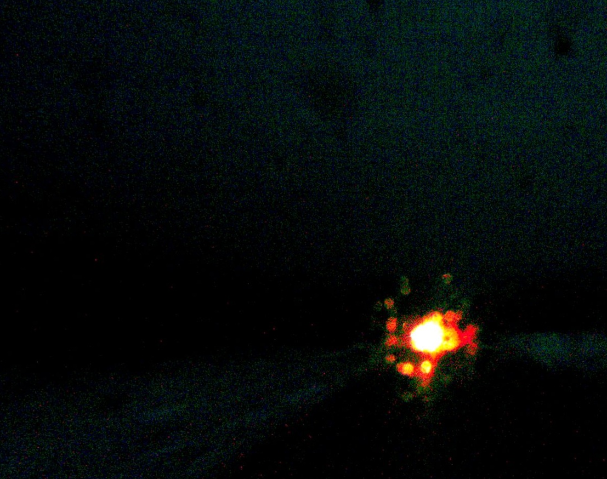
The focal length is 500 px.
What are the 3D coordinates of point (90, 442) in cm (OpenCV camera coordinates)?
(-516, 503, 1312)

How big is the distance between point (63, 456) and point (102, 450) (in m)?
0.86

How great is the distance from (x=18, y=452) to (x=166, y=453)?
5.58 meters

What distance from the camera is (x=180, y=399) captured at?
22708 mm

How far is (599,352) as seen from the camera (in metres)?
26.2

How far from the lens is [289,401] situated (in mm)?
14383

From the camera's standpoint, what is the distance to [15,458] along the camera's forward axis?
11.6 m

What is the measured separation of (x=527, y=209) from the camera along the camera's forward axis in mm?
962

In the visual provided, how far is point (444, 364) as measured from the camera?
916 inches

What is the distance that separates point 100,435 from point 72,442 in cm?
87

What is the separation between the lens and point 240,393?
2055cm

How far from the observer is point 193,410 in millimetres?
17201

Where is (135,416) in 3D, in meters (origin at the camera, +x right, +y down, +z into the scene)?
(-5.37, 5.80, 17.15)

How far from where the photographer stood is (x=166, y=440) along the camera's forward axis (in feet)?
36.2

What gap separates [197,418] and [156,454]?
6.02m

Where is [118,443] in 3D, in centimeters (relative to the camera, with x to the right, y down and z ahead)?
(-431, 484, 1248)
